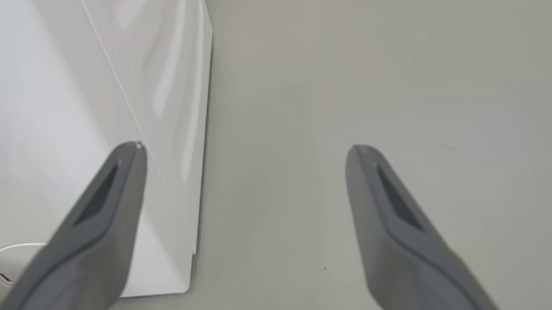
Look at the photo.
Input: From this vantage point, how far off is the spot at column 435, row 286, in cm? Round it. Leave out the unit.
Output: 8
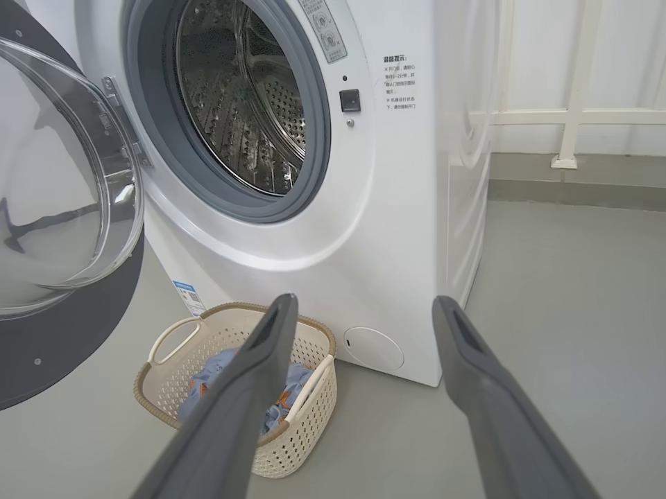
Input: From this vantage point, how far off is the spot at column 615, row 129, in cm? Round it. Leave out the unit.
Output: 95
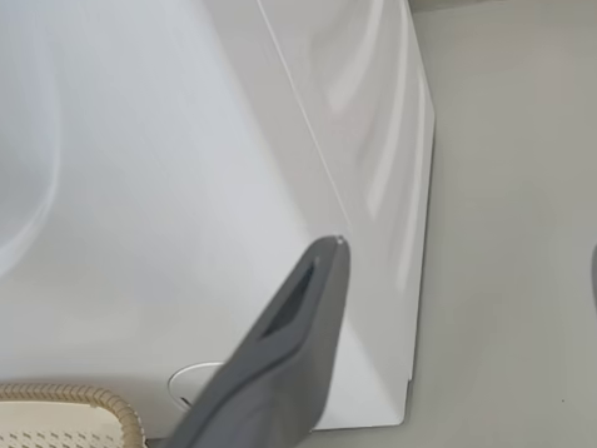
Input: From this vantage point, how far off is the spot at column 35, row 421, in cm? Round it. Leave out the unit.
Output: 50
